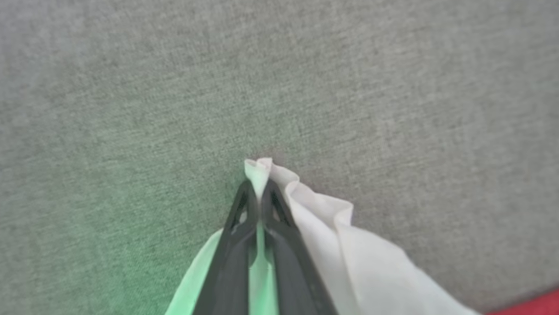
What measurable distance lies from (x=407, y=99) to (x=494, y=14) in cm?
5.2

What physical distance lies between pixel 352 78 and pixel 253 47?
1.62 inches

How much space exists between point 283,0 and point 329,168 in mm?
70

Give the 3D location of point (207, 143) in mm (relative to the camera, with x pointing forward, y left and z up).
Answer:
(101, 29, 6)

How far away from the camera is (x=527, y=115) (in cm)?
10.9

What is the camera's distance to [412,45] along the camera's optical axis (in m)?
0.104

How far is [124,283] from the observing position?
4.30 inches

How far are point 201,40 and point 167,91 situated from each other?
0.025m

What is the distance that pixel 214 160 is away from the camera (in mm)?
102

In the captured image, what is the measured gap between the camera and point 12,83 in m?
0.092

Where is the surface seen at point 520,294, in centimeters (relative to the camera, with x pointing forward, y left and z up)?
(12.5, -11.3, -6.4)

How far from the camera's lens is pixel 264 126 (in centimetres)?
10.2

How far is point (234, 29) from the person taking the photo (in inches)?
3.90

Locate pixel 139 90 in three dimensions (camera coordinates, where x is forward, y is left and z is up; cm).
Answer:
(9.8, 5.6, 2.7)

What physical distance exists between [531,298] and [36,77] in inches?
9.56

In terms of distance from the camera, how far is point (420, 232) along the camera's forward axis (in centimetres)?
11.4

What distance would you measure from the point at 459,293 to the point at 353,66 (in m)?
0.113

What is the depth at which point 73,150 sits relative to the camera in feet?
0.317
